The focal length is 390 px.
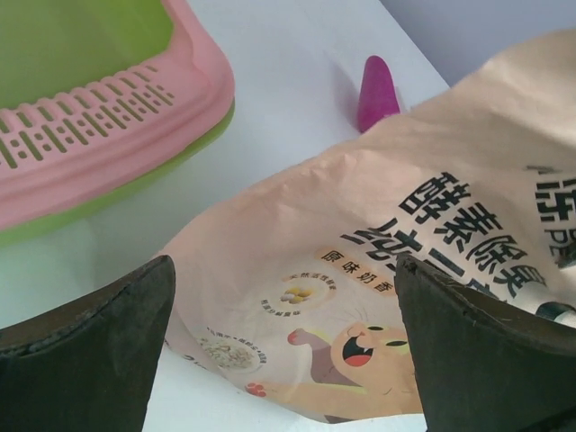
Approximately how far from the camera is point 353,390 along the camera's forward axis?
0.265 m

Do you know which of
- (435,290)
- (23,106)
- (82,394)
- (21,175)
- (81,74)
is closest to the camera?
(82,394)

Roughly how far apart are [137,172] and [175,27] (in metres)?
0.133

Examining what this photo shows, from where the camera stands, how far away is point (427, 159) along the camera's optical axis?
124 millimetres

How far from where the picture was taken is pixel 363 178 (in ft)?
0.416

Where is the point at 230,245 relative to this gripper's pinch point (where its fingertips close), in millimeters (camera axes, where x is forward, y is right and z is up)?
(4, -21, 7)

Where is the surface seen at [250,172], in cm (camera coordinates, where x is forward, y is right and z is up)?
(40.8, -3.9, 4.6)

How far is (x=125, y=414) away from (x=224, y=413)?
0.210m

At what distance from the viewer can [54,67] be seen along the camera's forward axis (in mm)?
360

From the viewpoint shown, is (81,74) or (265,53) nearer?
(81,74)

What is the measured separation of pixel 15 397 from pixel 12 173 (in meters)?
0.186

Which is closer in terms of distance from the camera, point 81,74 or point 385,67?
point 81,74

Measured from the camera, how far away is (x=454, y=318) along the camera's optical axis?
97mm

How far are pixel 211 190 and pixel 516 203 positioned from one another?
0.289m

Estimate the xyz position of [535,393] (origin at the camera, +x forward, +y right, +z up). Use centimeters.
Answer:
(6.5, 4.2, -3.0)

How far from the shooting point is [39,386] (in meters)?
0.068

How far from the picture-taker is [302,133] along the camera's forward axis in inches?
18.58

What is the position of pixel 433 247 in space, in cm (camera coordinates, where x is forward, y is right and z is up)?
(14.7, 5.5, -1.2)

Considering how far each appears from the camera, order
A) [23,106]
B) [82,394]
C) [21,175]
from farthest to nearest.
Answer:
[23,106], [21,175], [82,394]

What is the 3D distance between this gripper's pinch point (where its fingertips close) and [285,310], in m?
0.052

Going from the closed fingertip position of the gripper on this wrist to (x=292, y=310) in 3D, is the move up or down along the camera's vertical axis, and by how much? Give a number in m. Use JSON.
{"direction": "down", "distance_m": 0.029}

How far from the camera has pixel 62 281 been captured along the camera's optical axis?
0.283m

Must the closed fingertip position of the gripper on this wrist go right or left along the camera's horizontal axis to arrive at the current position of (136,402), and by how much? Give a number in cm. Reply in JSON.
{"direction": "left", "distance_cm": 4.3}

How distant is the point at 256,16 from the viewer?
0.542 m

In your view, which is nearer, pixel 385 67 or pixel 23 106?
pixel 23 106

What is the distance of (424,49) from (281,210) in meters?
0.762

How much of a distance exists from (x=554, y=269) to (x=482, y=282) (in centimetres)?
2.5
